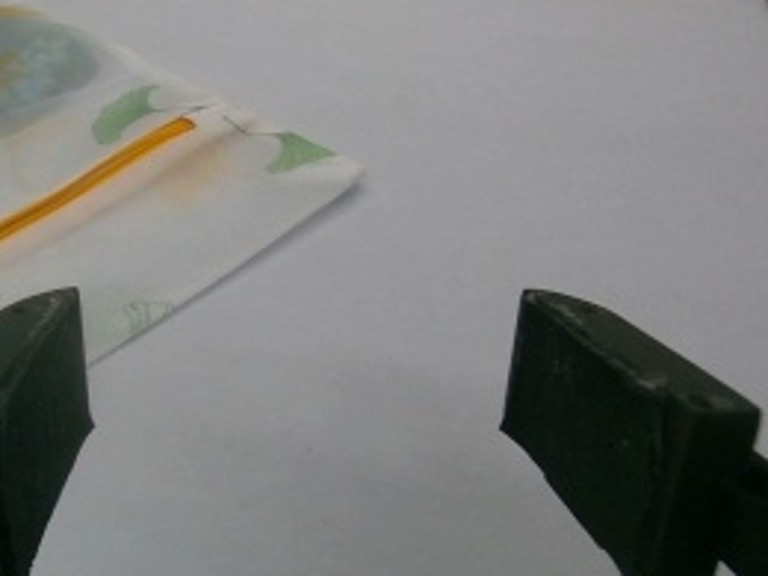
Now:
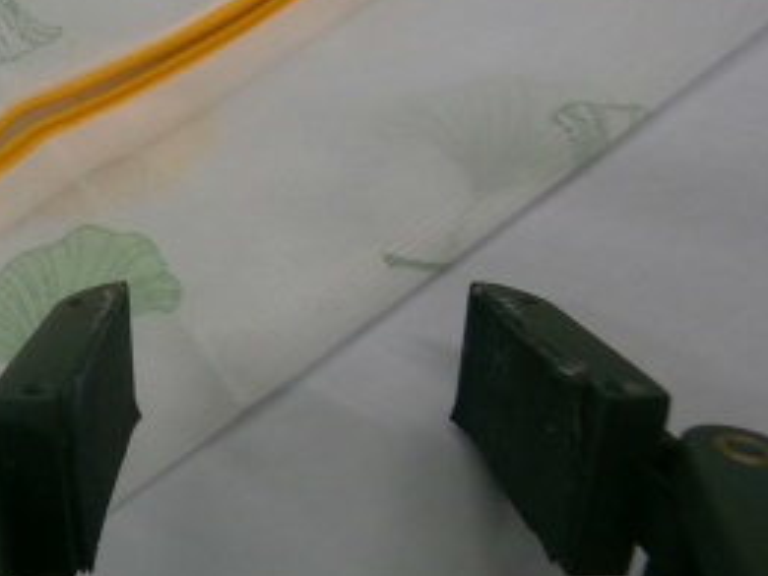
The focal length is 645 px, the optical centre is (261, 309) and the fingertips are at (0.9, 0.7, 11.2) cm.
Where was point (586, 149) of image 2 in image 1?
[137, 326]
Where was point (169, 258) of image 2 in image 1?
out of view
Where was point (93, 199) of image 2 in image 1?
out of view
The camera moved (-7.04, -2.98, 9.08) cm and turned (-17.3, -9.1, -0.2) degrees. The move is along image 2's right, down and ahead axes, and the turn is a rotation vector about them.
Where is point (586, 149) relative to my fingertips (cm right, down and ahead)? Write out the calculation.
Same point in image 1: (137, 326)
Lens distortion: small
With the camera's turn undone = (137, 326) rotated by (17.3, 9.1, 0.2) degrees = (239, 127)
Disparity in x = 239 - 586 = -347 px
Pixels from centre = 239 - 261 = -22 px
Depth = (focal length * move right - pixels from centre * move ahead) / disparity = (645 * (-7.04) - (-22) * 9.08) / (-347) = (-4540.8 - (-199.76)) / (-347) = -4341.04 / (-347) = 12.5 cm
Right of the camera = (x - centre x) * depth / focal length = (586 - 261) * 12.5 / 645 = 6.3 cm
Down from the camera = (y - centre y) * depth / focal length = (149 - 309) * 12.5 / 645 = -3.1 cm
Offset = (right, down, depth) - fingertips = (6.3, -3.1, 12.5) - (0.9, 0.7, 11.2) = (5.4, -3.8, 1.3) cm
Between the fingers? no
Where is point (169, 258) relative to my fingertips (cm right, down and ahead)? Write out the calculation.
Same point in image 1: out of view, so can't triangulate
Depth ~ 13.3 cm
Right of the camera = (x - centre x) * depth / focal length = (169 - 261) * 13.3 / 645 = -1.9 cm
Down from the camera = (y - centre y) * depth / focal length = (258 - 309) * 13.3 / 645 = -1.1 cm
Offset = (right, down, depth) - fingertips = (-1.9, -1.1, 13.3) - (0.9, 0.7, 11.2) = (-2.8, -1.8, 2.1) cm
Between the fingers? no
